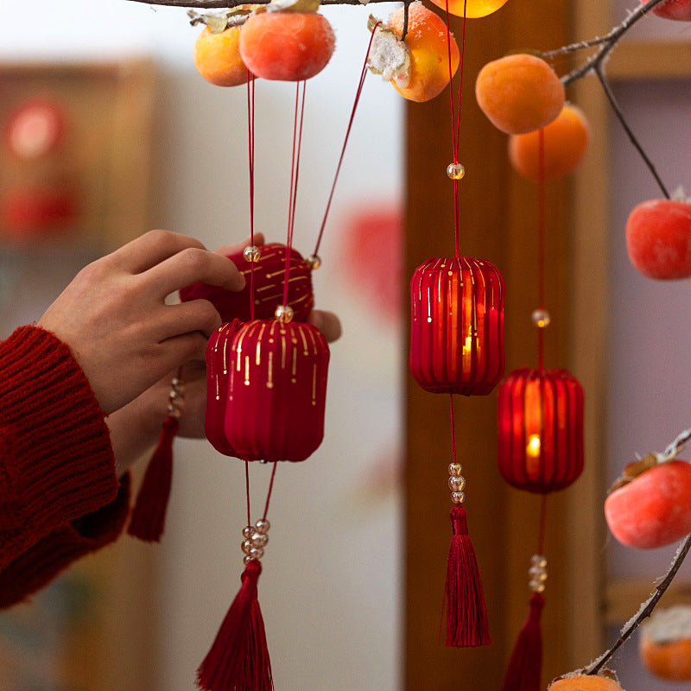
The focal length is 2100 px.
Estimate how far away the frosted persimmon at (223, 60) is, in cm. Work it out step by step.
Opposite edges: (230, 27), (230, 87)
Physical size ≈ 3.1 cm
Size in the image = 87 − 27 = 60 px
Depth = focal length × physical size ÷ size in the image = 2100 × 3.1 ÷ 60 = 108.5 cm
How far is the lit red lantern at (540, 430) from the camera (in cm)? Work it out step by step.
Opposite edges: (540, 369), (540, 494)
Physical size ≈ 6.8 cm
Size in the image = 494 − 369 = 125 px
Depth = focal length × physical size ÷ size in the image = 2100 × 6.8 ÷ 125 = 114.2 cm
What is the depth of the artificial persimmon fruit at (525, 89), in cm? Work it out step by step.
Opposite edges: (475, 94), (564, 94)
Physical size ≈ 4.6 cm
Size in the image = 564 − 475 = 89 px
Depth = focal length × physical size ÷ size in the image = 2100 × 4.6 ÷ 89 = 108.5 cm
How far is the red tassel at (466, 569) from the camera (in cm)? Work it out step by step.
Opposite edges: (462, 505), (462, 647)
Physical size ≈ 7.1 cm
Size in the image = 647 − 505 = 142 px
Depth = focal length × physical size ÷ size in the image = 2100 × 7.1 ÷ 142 = 105.0 cm
